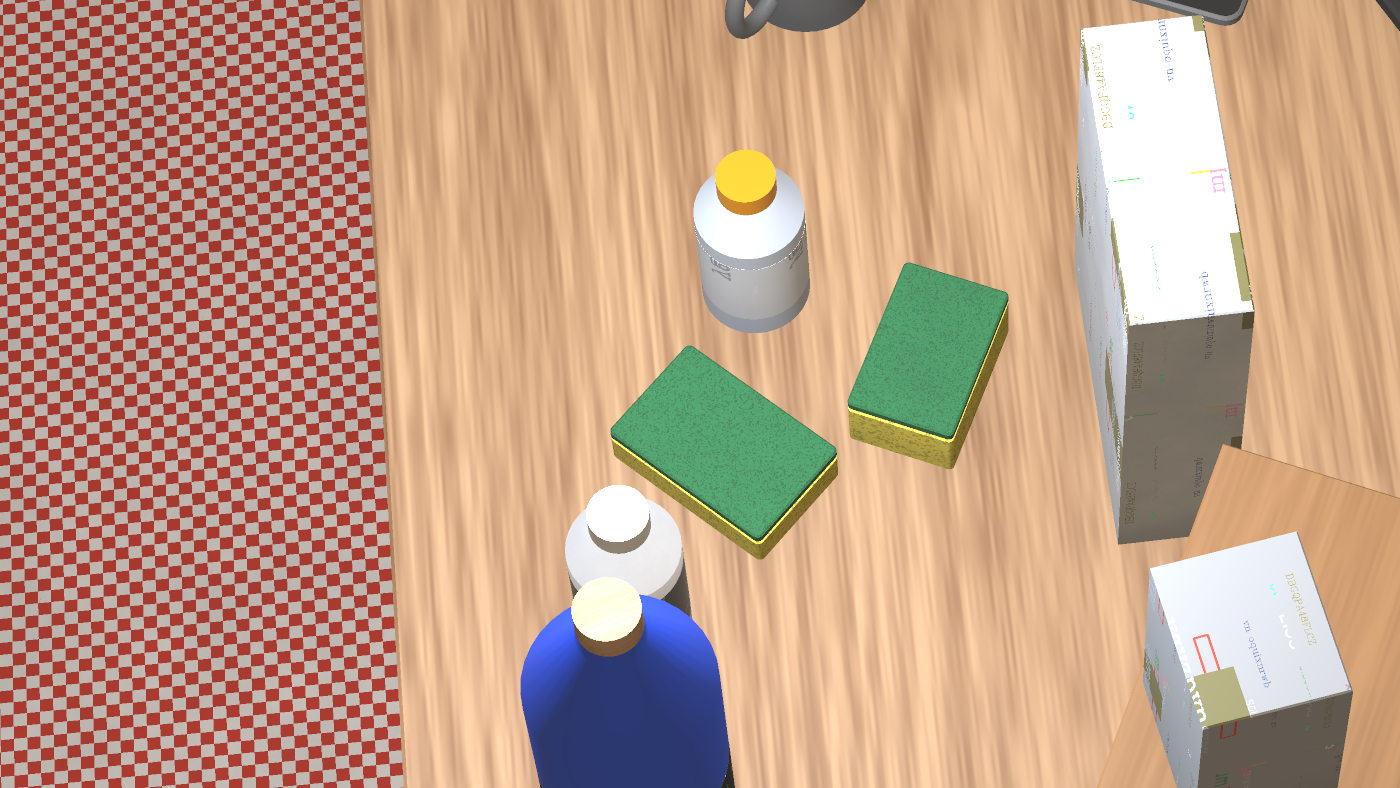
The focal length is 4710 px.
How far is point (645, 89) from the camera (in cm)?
247.7
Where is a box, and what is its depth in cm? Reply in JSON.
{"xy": [1245, 670], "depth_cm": 196.2}
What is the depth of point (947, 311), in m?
2.36
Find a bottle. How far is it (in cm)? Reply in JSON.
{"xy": [625, 696], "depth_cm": 202.2}
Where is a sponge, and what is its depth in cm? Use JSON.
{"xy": [928, 365], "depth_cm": 234.7}
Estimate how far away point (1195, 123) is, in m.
2.18
